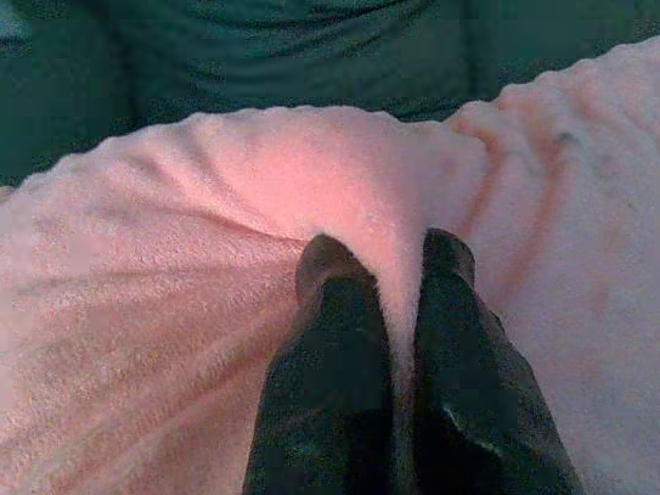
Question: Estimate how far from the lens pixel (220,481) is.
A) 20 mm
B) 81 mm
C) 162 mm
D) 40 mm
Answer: B

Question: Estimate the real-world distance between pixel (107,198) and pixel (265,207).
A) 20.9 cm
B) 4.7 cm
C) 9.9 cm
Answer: B

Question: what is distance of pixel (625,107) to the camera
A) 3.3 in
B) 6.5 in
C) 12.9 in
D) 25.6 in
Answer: B

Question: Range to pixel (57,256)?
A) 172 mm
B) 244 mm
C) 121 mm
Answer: C

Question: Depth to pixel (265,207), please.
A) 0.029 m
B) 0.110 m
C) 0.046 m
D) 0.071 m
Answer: B

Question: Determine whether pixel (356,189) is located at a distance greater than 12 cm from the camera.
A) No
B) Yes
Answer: A

